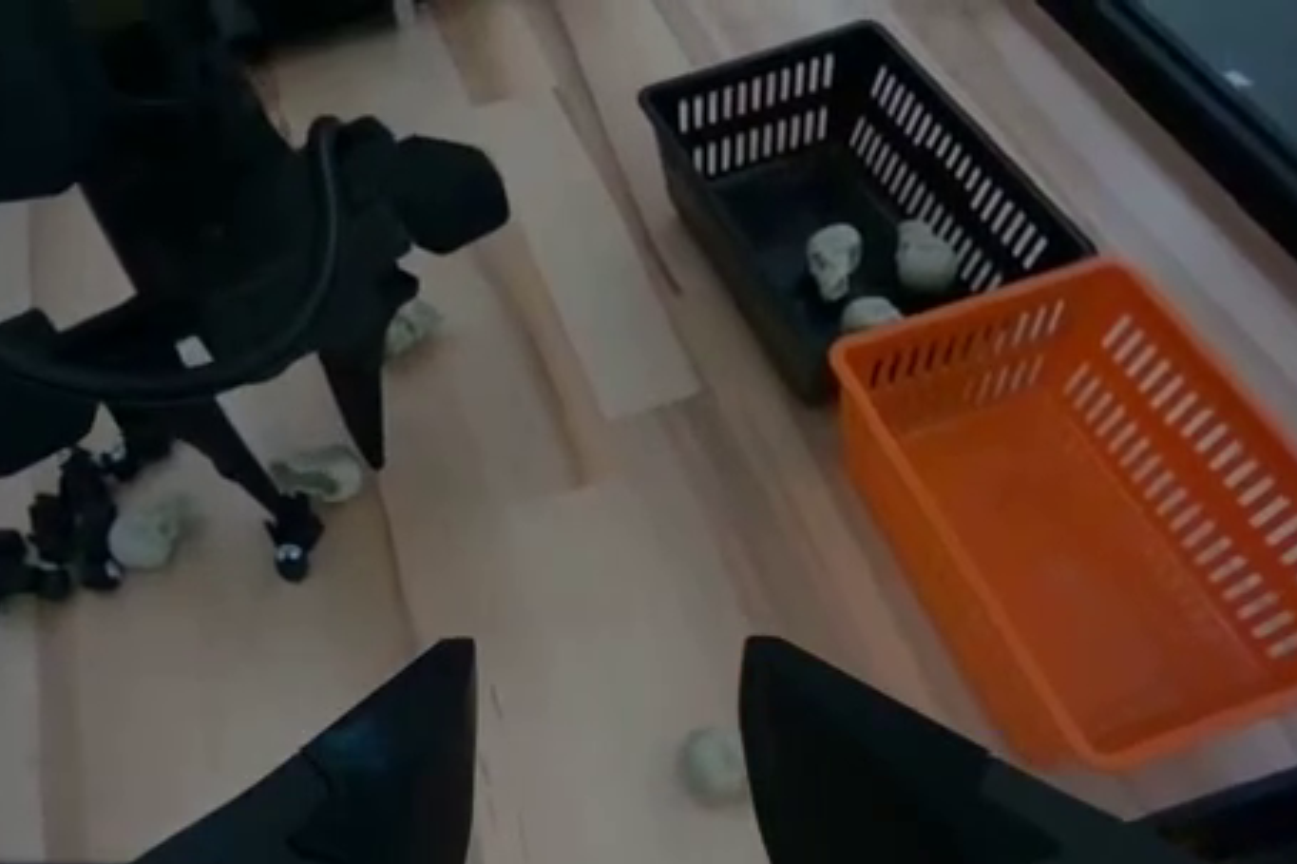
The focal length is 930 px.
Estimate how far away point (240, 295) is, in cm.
24.5
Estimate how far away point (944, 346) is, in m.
0.323
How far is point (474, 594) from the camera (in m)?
0.338
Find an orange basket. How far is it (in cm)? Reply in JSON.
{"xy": [1164, 588], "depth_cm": 31.5}
